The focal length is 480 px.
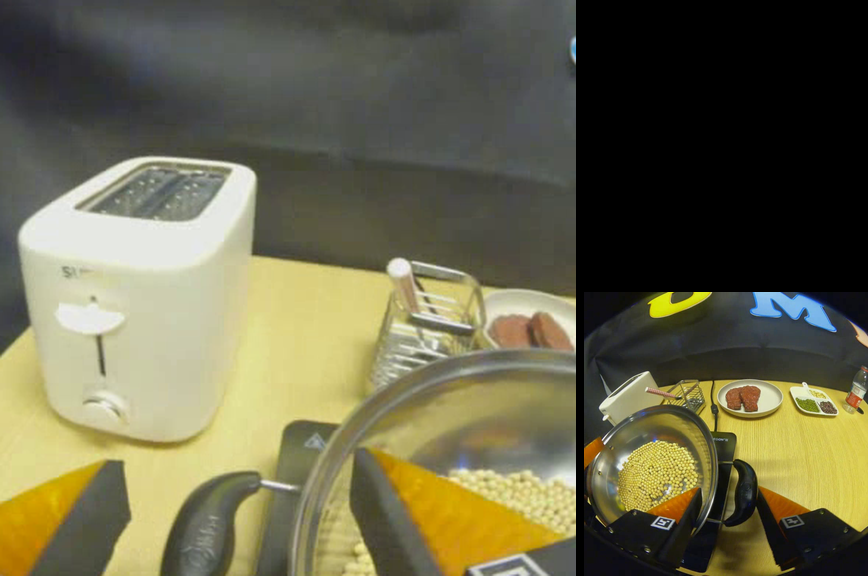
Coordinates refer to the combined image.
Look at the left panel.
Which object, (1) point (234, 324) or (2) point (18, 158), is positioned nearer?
(1) point (234, 324)

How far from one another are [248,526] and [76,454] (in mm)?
140

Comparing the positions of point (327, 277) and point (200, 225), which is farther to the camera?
point (327, 277)

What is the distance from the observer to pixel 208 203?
340mm

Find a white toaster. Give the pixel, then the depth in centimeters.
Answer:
(138, 298), 26.6 centimeters

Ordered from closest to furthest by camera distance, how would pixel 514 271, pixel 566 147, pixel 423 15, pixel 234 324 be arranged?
pixel 234 324, pixel 423 15, pixel 566 147, pixel 514 271

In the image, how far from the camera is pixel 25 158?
0.59 metres

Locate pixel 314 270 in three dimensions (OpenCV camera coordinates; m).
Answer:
(0.038, -0.028, 0.658)

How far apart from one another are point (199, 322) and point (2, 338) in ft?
2.18

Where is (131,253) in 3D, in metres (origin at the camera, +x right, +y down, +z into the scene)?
(-0.089, -0.023, 0.258)

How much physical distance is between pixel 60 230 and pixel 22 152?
44.6cm

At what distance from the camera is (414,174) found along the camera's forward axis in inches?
23.50

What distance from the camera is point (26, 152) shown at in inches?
23.08

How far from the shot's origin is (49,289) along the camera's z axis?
0.872 ft

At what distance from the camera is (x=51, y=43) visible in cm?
50.3

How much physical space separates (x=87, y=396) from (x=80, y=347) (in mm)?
49

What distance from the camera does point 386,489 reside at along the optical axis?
0.407 feet

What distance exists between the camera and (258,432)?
1.218 ft
